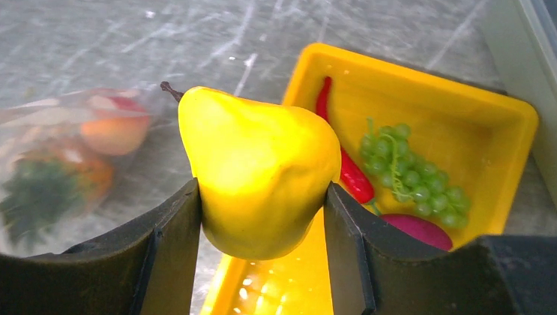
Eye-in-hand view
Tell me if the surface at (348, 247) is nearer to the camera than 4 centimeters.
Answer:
no
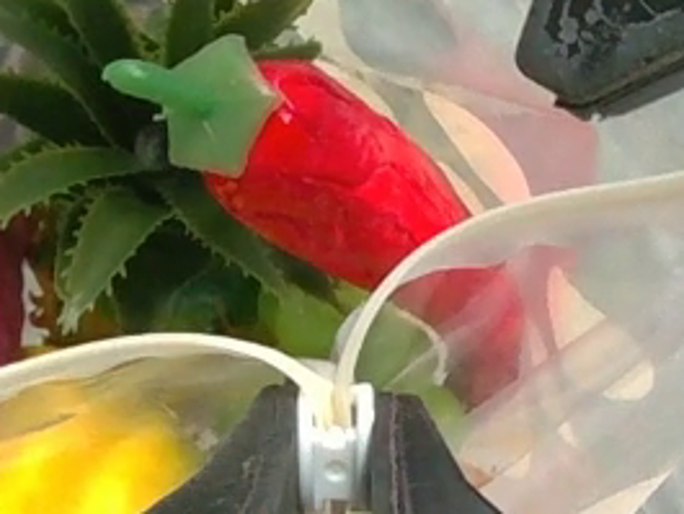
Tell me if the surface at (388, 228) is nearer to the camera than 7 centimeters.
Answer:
no
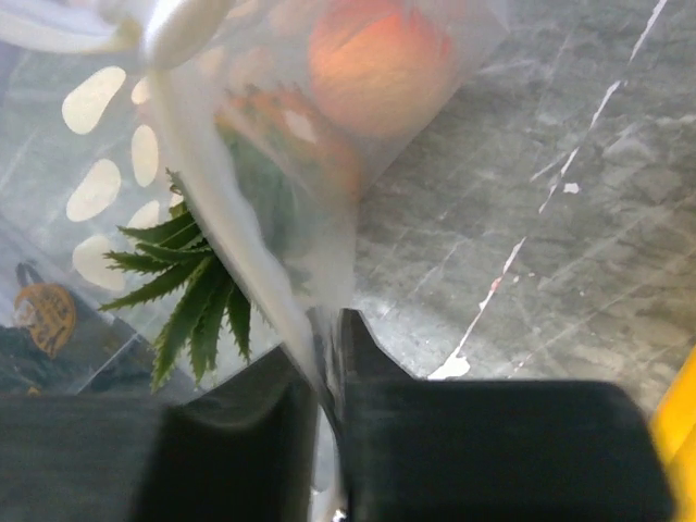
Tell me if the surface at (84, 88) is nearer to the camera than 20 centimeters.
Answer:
no
